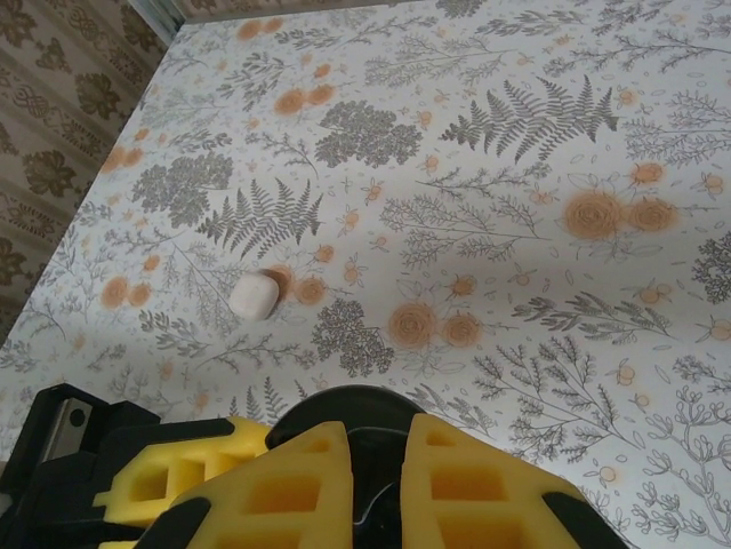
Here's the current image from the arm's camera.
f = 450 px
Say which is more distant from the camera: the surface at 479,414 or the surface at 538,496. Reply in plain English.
Farther: the surface at 479,414
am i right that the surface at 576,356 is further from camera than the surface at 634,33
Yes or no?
no
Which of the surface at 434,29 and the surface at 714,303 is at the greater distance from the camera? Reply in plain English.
Probably the surface at 434,29.
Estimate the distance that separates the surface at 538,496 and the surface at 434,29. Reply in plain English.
Just about 21.5 inches.
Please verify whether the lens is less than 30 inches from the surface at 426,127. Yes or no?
yes
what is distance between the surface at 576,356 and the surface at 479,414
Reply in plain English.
roughly 3.3 inches
